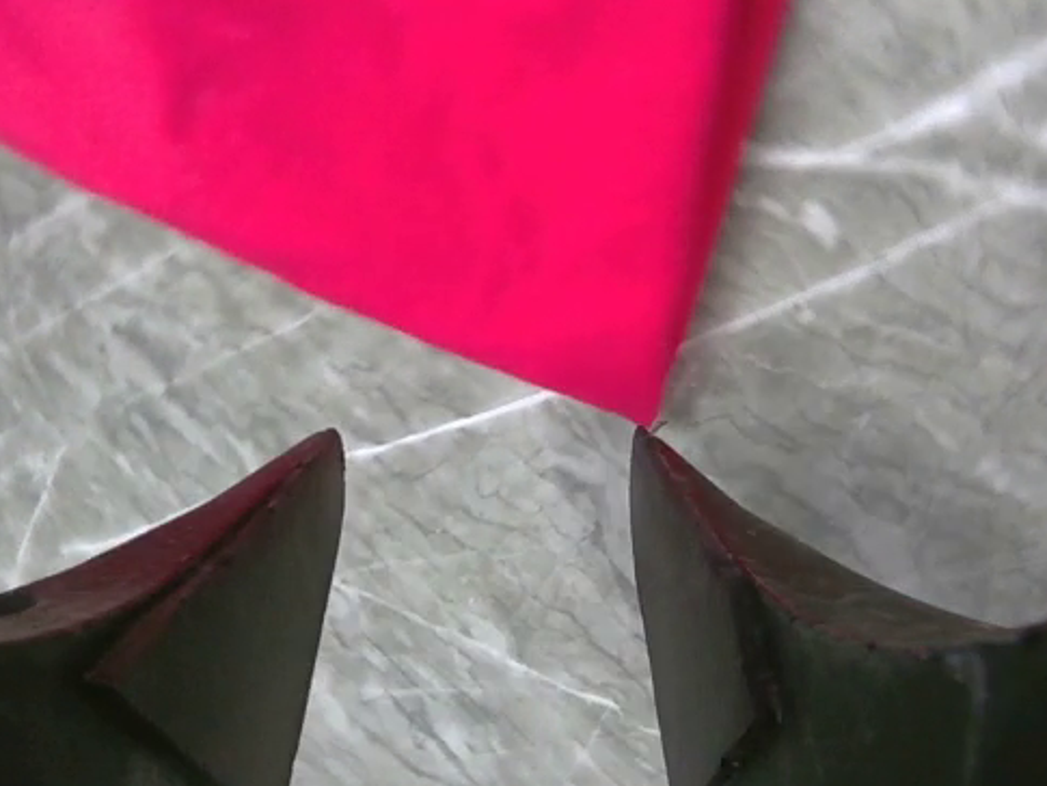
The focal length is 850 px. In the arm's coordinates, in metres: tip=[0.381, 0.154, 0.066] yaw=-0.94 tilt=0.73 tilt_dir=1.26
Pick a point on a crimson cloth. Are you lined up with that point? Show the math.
Crimson cloth: at (441, 76)
Where the gripper would land if it went straight down: (573, 386)
Gap right in the image ≈ -0.029 m
Gap up in the image ≈ 0.063 m
Image right, in the arm's axes = (cos(yaw), sin(yaw)) = (cos(-0.94), sin(-0.94)) = (0.590, -0.808)
Image up, in the arm's axes = (-sin(yaw), cos(yaw)) = (0.808, 0.590)
Move = gap right * image right + gap up * image up = -0.029 * (0.590, -0.808) + 0.063 * (0.808, 0.590) = (0.034, 0.061) m
Goal = tip + move = (0.381, 0.154) + (0.034, 0.061) = (0.415, 0.215) m
Distance to move = sqrt(0.034^2 + 0.061^2) = 0.070 m
Lined up (within 0.02 m)? 0.070 >= 0.02, so no
